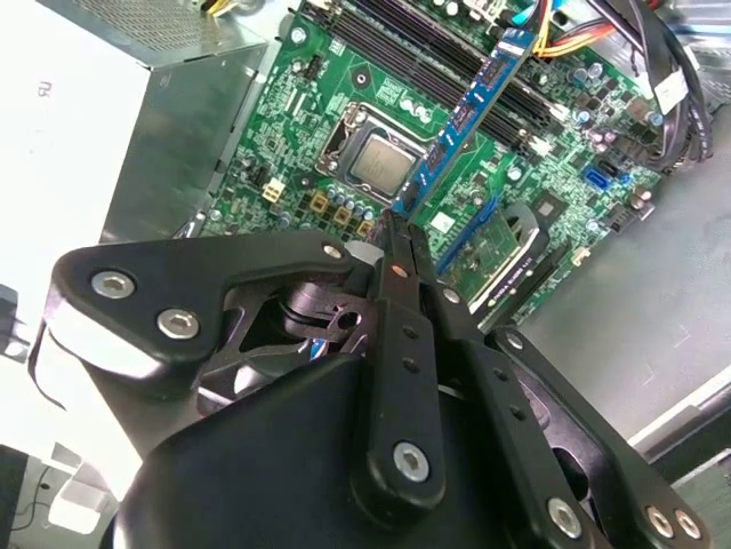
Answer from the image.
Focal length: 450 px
Work out whether pixel (264, 277) or the green motherboard near (321, 80) is the more distant one.
=> green motherboard near (321, 80)
i need the depth for pixel (159, 172)
Use cm. Number only.
=> 20.1
How far are pixel (419, 451) and the green motherboard near (321, 80) from each other? Use cm. Number only.
=> 25.1
Length of the straight line joining pixel (416, 297) and pixel (252, 92)? Use cm. Number only.
=> 21.8
Which sits in front relative to the camera, pixel (419, 451) or pixel (642, 303)?
=> pixel (419, 451)
What's the distance to pixel (529, 366) from the camera position? Use cm. Number only.
=> 11.6
In this image, which is closer: pixel (416, 297) or pixel (252, 92)?
=> pixel (416, 297)
